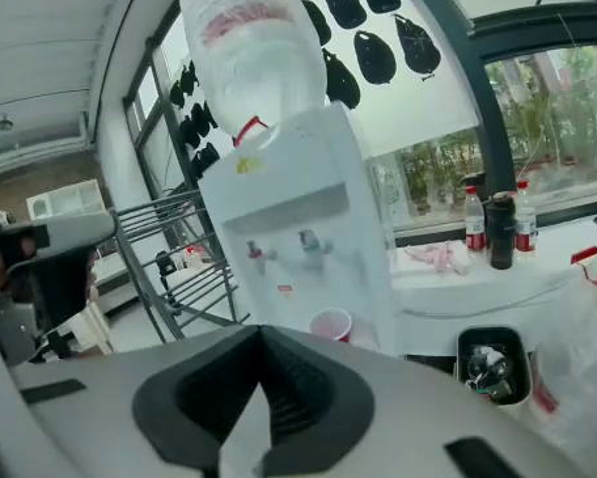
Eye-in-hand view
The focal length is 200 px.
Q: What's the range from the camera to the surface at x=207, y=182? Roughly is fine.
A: 33 cm
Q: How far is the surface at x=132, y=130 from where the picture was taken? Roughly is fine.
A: 159 cm
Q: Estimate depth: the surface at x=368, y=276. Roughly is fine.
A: 29 cm
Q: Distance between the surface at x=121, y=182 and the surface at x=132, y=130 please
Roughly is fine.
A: 65 cm
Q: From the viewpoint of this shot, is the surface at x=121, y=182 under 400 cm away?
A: yes
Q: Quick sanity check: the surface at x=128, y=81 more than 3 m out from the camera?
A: no
